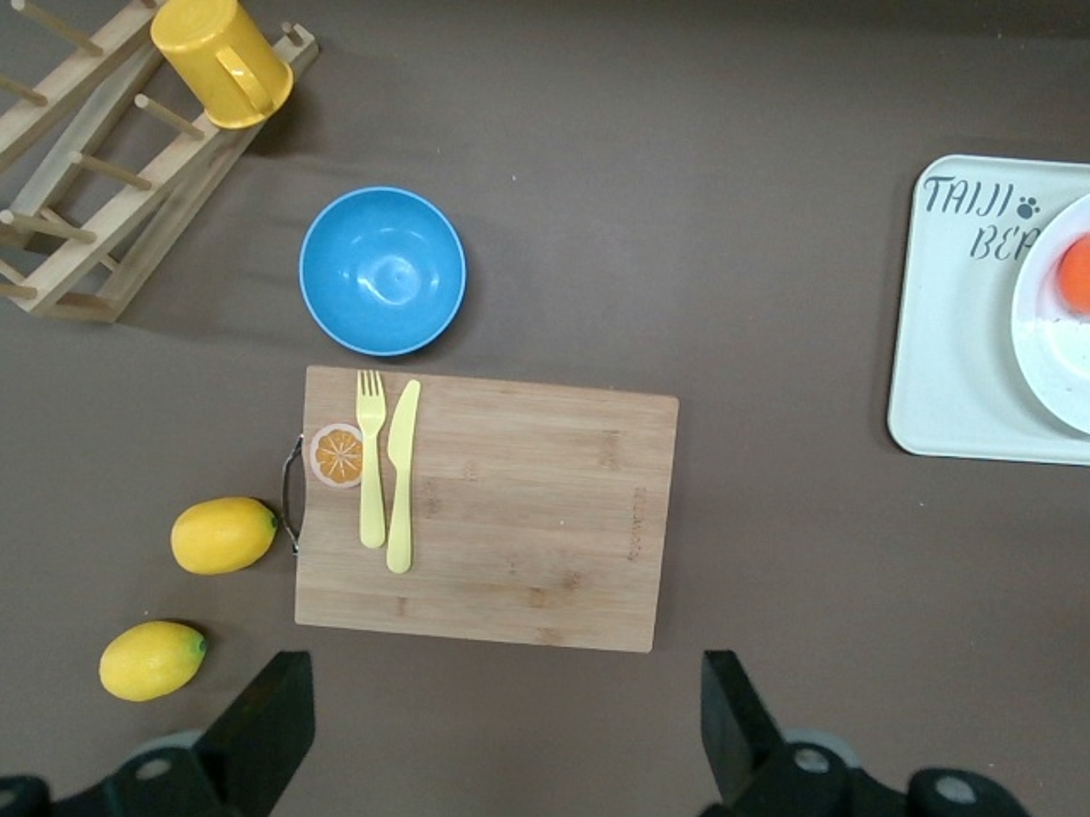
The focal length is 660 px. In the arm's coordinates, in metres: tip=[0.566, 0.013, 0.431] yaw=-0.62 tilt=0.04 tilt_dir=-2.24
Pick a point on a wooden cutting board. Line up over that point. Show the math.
Wooden cutting board: pixel (539, 480)
Spot straight below the gripper: (540, 423)
Error right in the picture: about -0.002 m
Error up in the picture: about -0.052 m
Picture right, in the arm's axes = (cos(yaw), sin(yaw)) = (cos(-0.62), sin(-0.62)) = (0.814, -0.581)
Picture up, in the arm's axes = (-sin(yaw), cos(yaw)) = (0.581, 0.814)
Move = error right * picture right + error up * picture up = -0.002 * (0.814, -0.581) + (-0.052) * (0.581, 0.814) = (-0.032, -0.041) m
Target = tip + move = (0.566, 0.013) + (-0.032, -0.041) = (0.534, -0.028) m
Length of the move = sqrt((-0.032)^2 + (-0.041)^2) = 0.052 m
Lined up before moving (within 0.02 m)? 0.052 >= 0.02, so no
